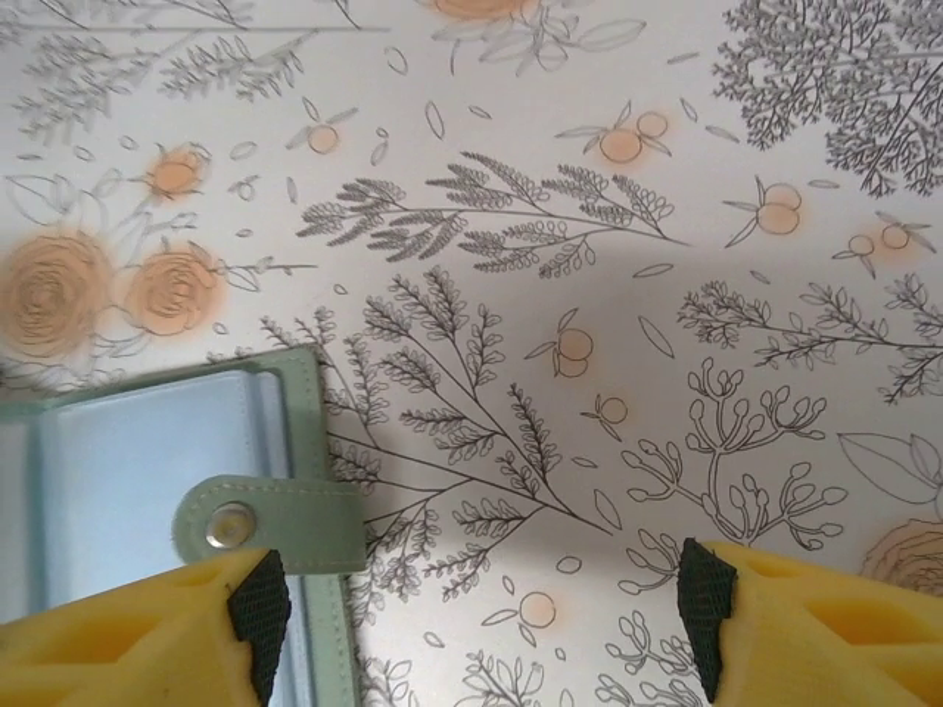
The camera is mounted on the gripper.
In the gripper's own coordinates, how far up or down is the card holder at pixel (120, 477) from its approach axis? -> 3.0 centimetres down
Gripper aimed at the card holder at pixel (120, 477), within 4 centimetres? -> nope
